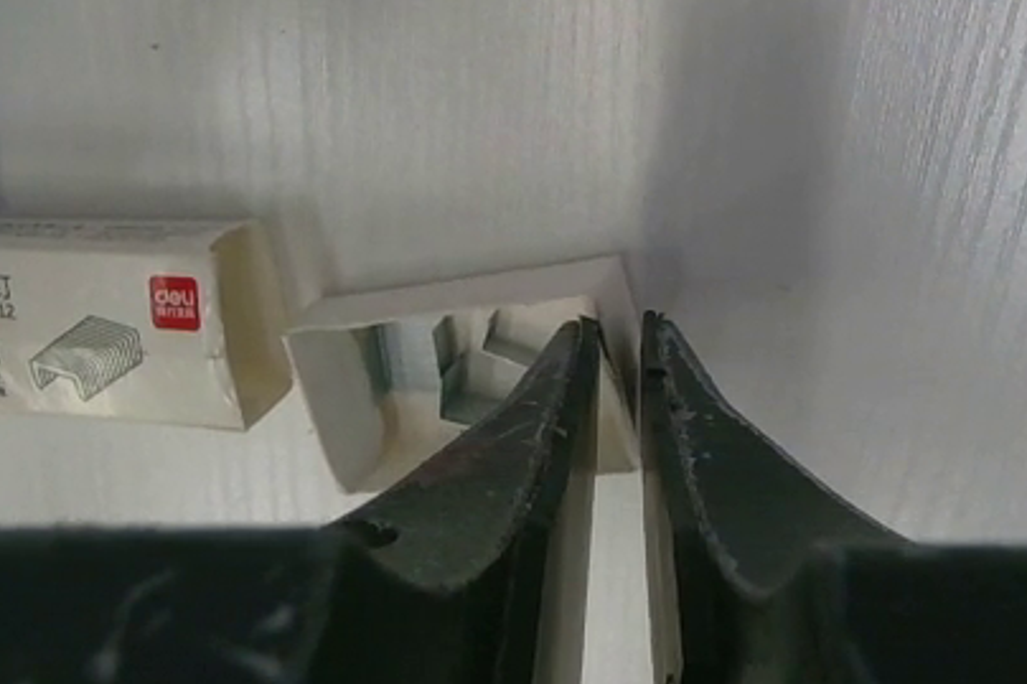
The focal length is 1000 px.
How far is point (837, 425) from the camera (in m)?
0.157
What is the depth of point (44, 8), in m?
0.156
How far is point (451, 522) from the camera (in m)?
0.077
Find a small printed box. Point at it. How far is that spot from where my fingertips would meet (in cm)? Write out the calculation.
Where the fingertips would meet: pixel (618, 339), depth: about 14.9 cm
Small printed box: pixel (125, 321), depth: about 15.4 cm
Forward = object depth - fingertip depth = 15.4 - 14.9 = 0.5 cm
Right of the fingertips: about -7.7 cm
Down from the fingertips: about -0.2 cm
Distance = sqrt(forward^2 + right^2 + down^2) = sqrt(0.5^2 + (-7.7)^2 + (-0.2)^2) = 7.7 cm
